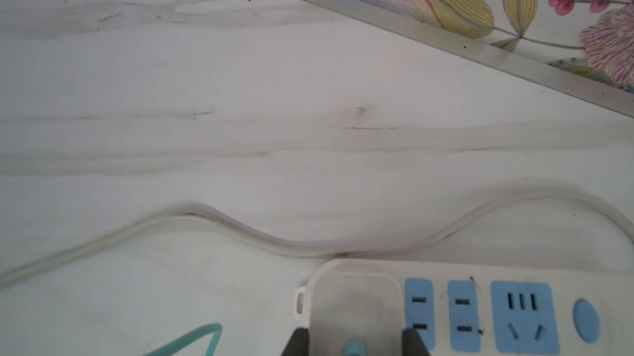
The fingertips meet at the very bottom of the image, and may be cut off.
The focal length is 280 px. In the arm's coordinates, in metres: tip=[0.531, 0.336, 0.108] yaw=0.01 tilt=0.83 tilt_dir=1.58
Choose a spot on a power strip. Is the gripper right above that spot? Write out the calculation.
Power strip: pixel (493, 318)
Going straight down, the gripper lands at: (356, 350)
Offset right in the picture ~ 0.065 m
Offset up in the picture ~ 0.009 m
Picture right, in the arm's axes = (cos(yaw), sin(yaw)) = (cos(0.01), sin(0.01)) = (1.000, 0.010)
Picture up, in the arm's axes = (-sin(yaw), cos(yaw)) = (-0.010, 1.000)
Move = offset right * picture right + offset up * picture up = 0.065 * (1.000, 0.010) + 0.009 * (-0.010, 1.000) = (0.065, 0.010) m
Goal = tip + move = (0.531, 0.336) + (0.065, 0.010) = (0.596, 0.346) m
Distance to move = sqrt(0.065**2 + 0.010**2) = 0.066 m
Lined up (within 0.02 m)? 0.066 >= 0.02, so no
